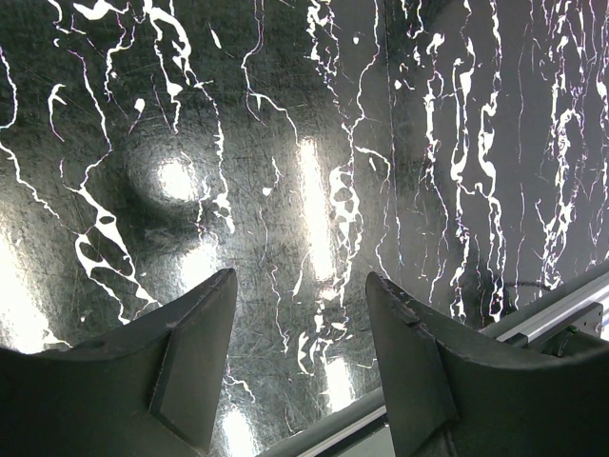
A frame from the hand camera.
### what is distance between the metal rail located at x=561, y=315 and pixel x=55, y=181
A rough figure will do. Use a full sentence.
The estimated distance from pixel x=55, y=181 to the metal rail located at x=561, y=315 is 0.57 meters.

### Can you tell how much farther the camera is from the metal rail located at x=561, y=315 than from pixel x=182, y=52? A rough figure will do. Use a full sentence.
Measured from the camera, the metal rail located at x=561, y=315 sits behind pixel x=182, y=52 by 0.27 meters.

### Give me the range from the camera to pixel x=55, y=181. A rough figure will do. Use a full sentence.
Pixel x=55, y=181 lies at roughly 0.19 meters from the camera.

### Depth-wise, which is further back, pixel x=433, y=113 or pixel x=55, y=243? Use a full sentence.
From the camera's viewpoint, the farther of pixel x=433, y=113 and pixel x=55, y=243 is pixel x=433, y=113.

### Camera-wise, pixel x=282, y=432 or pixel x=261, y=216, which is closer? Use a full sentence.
From the camera's viewpoint, the closer of pixel x=282, y=432 and pixel x=261, y=216 is pixel x=261, y=216.

